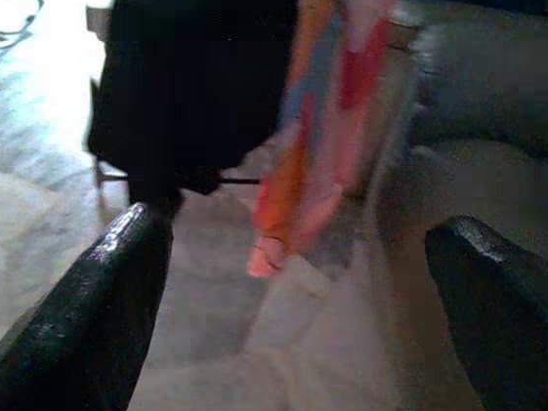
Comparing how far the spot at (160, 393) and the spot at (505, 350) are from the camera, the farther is the spot at (160, 393).
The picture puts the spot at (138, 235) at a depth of 8.0 cm.
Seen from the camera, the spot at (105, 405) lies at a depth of 6.4 cm.
